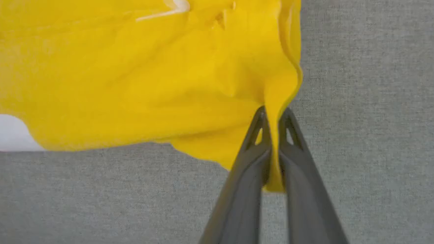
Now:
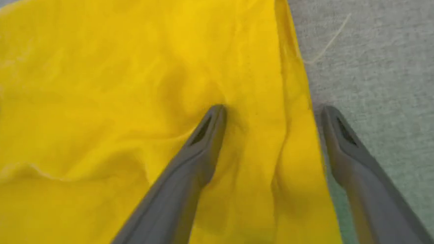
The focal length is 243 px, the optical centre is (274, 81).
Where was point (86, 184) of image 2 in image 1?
[129, 99]
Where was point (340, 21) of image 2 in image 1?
[342, 14]
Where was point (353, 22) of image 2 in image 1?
[351, 17]
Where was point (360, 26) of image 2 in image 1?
[355, 21]
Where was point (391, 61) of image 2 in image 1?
[371, 50]
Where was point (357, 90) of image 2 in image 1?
[343, 66]
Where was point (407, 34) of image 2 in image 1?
[386, 33]
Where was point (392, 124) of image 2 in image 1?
[361, 94]
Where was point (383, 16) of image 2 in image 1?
[373, 17]
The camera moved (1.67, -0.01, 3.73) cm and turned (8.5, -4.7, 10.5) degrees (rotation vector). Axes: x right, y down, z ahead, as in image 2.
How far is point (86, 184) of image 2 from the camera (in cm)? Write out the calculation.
In image 1: (129, 99)
Lens distortion: too large to triangulate
Depth by eye ≈ 10.6 cm
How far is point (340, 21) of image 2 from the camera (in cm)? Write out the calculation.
In image 1: (342, 14)
Lens distortion: small
With the camera's turn undone = (342, 14) rotated by (-8.5, 4.7, -10.5) degrees = (351, 37)
Shift in y = 37 − 21 = 16 px
Pixels from centre = 37 − 81 = -44 px
Depth = (focal length × move down − pixels from centre × move ahead) / shift = (243 × (-0.01) − (-44) × 3.73) / 16 = (-2.43 − (-164.12)) / 16 = 161.69 / 16 = 10.1 cm
